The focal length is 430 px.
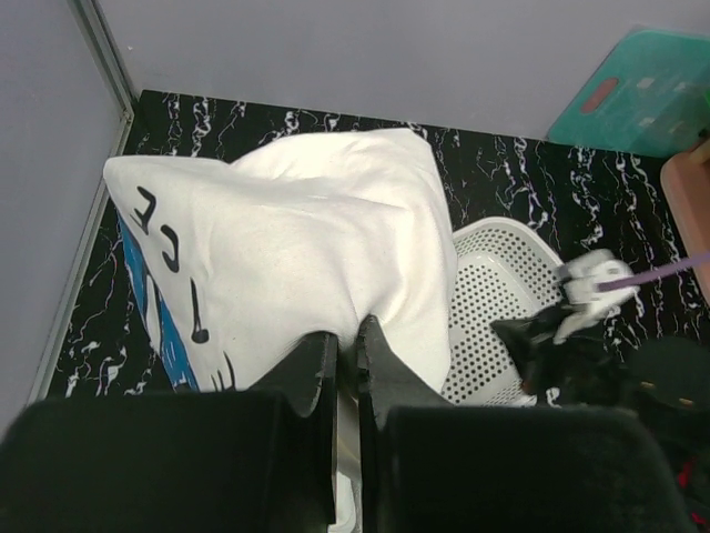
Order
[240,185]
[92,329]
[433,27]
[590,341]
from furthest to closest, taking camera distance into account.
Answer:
[433,27] → [92,329] → [590,341] → [240,185]

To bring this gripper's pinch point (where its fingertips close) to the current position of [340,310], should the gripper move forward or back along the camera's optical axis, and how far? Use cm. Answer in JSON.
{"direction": "back", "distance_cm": 2.1}

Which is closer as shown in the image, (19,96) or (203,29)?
(19,96)

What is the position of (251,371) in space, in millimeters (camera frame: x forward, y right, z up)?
(139, -34, -33)

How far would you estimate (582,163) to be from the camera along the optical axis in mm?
863

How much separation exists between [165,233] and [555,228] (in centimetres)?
76.0

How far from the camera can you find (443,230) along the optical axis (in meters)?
0.18

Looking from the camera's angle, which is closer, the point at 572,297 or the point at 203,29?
the point at 572,297

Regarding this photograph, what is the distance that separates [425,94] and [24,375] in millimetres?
744

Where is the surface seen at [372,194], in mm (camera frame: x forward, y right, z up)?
(173, 6, 30)

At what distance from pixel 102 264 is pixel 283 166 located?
567 millimetres

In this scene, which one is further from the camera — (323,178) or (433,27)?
(433,27)

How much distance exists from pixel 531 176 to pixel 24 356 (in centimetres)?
85.8

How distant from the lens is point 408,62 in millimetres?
714

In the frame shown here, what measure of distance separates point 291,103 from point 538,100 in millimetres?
453

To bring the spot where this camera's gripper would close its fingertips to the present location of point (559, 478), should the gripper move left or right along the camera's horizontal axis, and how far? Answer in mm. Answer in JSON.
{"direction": "right", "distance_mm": 17}

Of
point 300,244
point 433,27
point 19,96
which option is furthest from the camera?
point 433,27

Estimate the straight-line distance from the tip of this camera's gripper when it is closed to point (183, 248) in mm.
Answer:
68

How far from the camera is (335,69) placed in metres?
0.73

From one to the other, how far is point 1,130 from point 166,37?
0.31 metres

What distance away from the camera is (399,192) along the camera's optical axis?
0.575 feet

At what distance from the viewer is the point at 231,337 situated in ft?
0.47

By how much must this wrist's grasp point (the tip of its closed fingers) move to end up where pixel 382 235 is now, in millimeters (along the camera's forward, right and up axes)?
(8, 11, 32)

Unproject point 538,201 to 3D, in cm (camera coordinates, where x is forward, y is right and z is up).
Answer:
(80.4, 33.9, 12.9)

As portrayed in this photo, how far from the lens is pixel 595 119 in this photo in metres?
0.81

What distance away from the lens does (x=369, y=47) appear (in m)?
0.69

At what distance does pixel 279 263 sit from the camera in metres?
0.14
